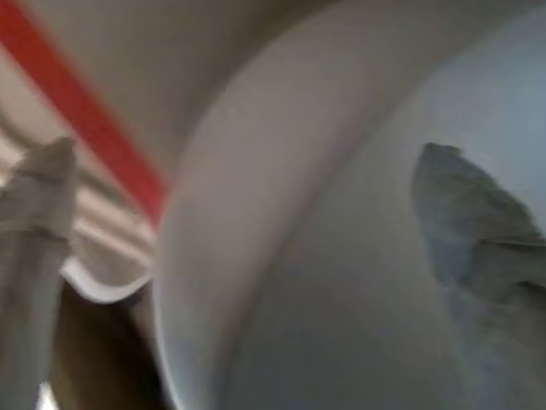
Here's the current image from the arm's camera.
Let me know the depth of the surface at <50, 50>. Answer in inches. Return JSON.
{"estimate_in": 5.0}
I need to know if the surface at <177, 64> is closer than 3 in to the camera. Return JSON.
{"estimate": false}
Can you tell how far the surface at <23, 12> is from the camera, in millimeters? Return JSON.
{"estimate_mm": 121}
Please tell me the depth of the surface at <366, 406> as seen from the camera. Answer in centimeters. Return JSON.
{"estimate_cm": 17.0}
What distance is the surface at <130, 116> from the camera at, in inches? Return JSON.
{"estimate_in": 5.6}
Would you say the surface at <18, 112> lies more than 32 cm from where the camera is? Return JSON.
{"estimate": false}
